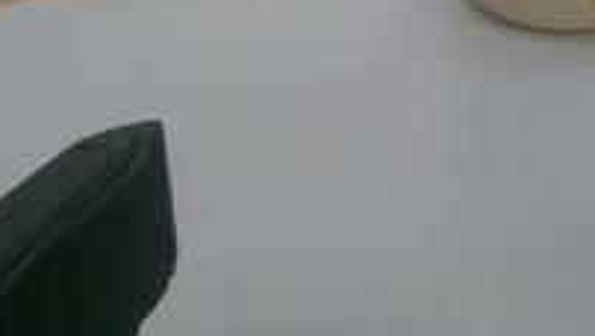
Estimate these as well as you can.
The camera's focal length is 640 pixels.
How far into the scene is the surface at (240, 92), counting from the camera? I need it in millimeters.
272
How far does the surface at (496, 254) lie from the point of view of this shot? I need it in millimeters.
183
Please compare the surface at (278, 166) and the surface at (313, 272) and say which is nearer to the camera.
surface at (313, 272)
